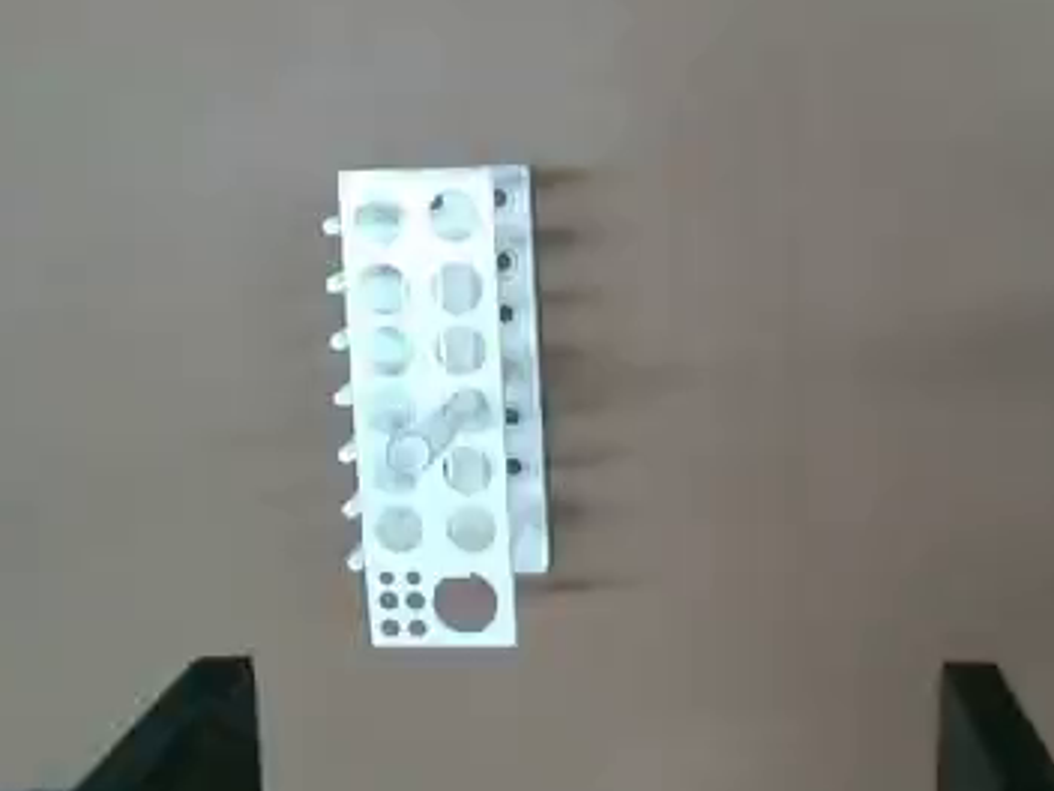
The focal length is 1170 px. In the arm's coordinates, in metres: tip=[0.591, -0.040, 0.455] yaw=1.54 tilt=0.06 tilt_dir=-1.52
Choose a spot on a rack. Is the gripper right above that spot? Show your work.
Rack: pixel (435, 402)
Where the gripper would land: (715, 282)
Gap right in the picture ≈ -0.126 m
Gap up in the picture ≈ -0.045 m
Picture right, in the arm's axes = (cos(yaw), sin(yaw)) = (cos(1.54), sin(1.54)) = (0.031, 1.000)
Picture up, in the arm's axes = (-sin(yaw), cos(yaw)) = (-1.000, 0.031)
Move = gap right * picture right + gap up * picture up = -0.126 * (0.031, 1.000) + (-0.045) * (-1.000, 0.031) = (0.041, -0.127) m
Target = tip + move = (0.591, -0.040) + (0.041, -0.127) = (0.632, -0.167) m
Distance to move = sqrt(0.041^2 + (-0.127)^2) = 0.133 m
Lined up (within 0.02 m)? 0.133 >= 0.02, so no
